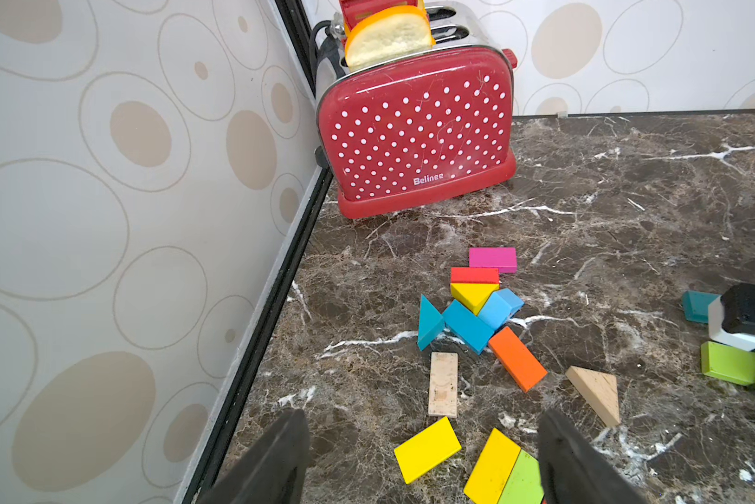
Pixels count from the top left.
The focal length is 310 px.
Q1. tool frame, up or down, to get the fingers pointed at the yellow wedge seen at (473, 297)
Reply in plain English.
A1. In gripper coordinates, the vertical direction toward the yellow wedge seen at (473, 297) is down.

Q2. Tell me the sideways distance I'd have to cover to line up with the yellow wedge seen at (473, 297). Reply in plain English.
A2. The off-center distance of the yellow wedge seen at (473, 297) from the gripper centerline is 6.3cm right.

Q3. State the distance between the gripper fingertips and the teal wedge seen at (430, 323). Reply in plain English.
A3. The straight-line distance between the gripper tips and the teal wedge seen at (430, 323) is 25.9cm.

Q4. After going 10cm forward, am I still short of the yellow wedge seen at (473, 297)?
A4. yes

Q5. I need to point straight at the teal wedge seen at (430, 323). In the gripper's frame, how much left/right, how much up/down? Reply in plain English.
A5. Aligning the claw with the teal wedge seen at (430, 323) in the tool frame takes 1.3cm right and 13.9cm down.

